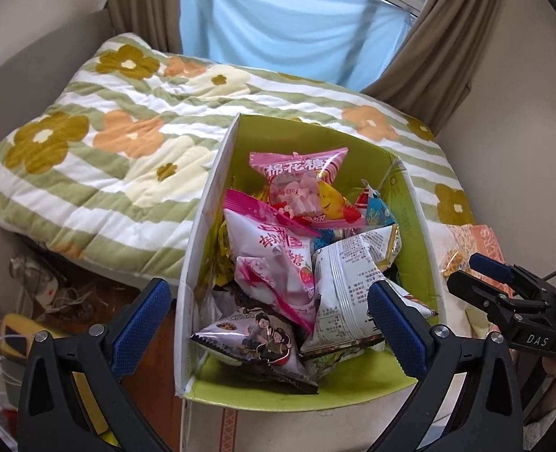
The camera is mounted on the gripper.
- does the camera sit more than 20 cm from the spot at pixel <465, 250>
A) No
B) Yes
- B)
- ok so the spot at pixel <195, 123> and the spot at pixel <104, 194>, which one is further away from the camera in this shot
A) the spot at pixel <195, 123>
B) the spot at pixel <104, 194>
- A)
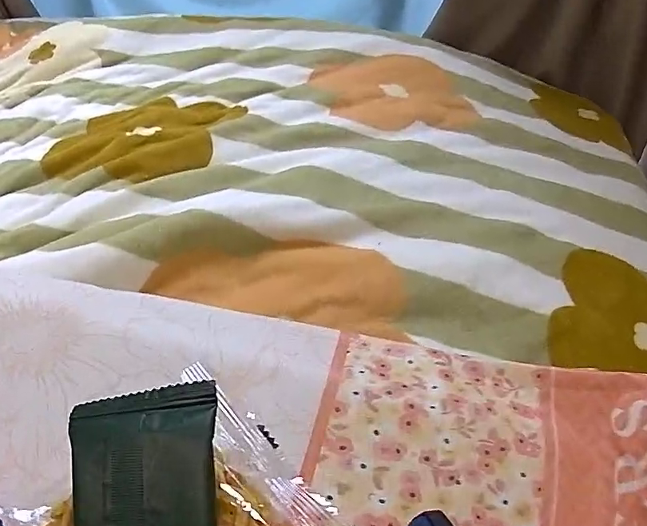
- does the camera sit more than 110 cm from the spot at pixel <99, 113>
A) Yes
B) No
- B)
- ok so the spot at pixel <583, 507> and the spot at pixel <525, 330>, which one is further away from the camera in this shot
A) the spot at pixel <583, 507>
B) the spot at pixel <525, 330>
- B)
